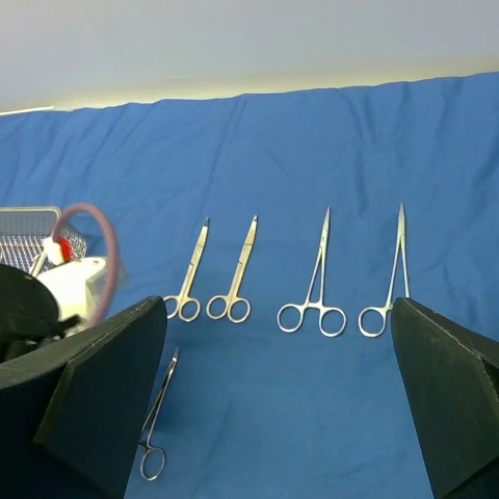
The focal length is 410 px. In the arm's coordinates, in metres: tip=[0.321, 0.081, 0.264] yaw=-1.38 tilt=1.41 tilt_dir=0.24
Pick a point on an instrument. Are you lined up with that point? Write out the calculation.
Instrument: pixel (320, 262)
Spot straight below the gripper: (352, 412)
Gap right in the picture: about -0.021 m
Gap up in the picture: about 0.158 m
Picture right, in the arm's axes = (cos(yaw), sin(yaw)) = (cos(-1.38), sin(-1.38)) = (0.190, -0.982)
Picture up, in the arm's axes = (-sin(yaw), cos(yaw)) = (0.982, 0.190)
Move = gap right * picture right + gap up * picture up = -0.021 * (0.190, -0.982) + 0.158 * (0.982, 0.190) = (0.151, 0.051) m
Goal = tip + move = (0.321, 0.081) + (0.151, 0.051) = (0.472, 0.132) m
Length of the move = sqrt(0.151^2 + 0.051^2) = 0.159 m
Lined up (within 0.02 m)? 0.159 >= 0.02, so no
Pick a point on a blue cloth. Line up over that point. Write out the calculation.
Blue cloth: pixel (496, 160)
Spot straight below the gripper: (352, 412)
Gap right in the picture: about 0.185 m
Gap up in the picture: about 0.260 m
Picture right, in the arm's axes = (cos(yaw), sin(yaw)) = (cos(-1.38), sin(-1.38)) = (0.190, -0.982)
Picture up, in the arm's axes = (-sin(yaw), cos(yaw)) = (0.982, 0.190)
Move = gap right * picture right + gap up * picture up = 0.185 * (0.190, -0.982) + 0.260 * (0.982, 0.190) = (0.290, -0.132) m
Goal = tip + move = (0.321, 0.081) + (0.290, -0.132) = (0.611, -0.051) m
Length of the move = sqrt(0.290^2 + (-0.132)^2) = 0.319 m
Already lined up (within 0.02 m)? 0.319 >= 0.02, so no
